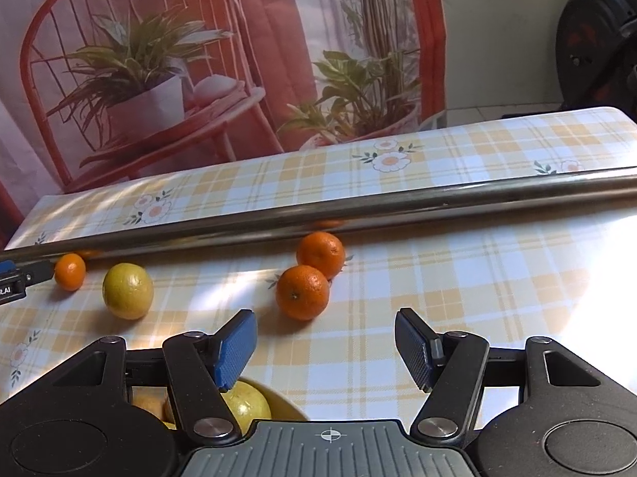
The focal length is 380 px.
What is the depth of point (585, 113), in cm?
39.3
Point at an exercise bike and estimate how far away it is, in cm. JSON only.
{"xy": [611, 53], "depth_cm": 71.4}
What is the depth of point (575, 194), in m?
0.274
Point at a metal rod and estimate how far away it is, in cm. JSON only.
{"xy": [461, 200], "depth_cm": 29.0}
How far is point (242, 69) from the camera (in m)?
0.665
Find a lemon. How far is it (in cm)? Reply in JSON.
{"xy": [127, 283], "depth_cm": 27.8}
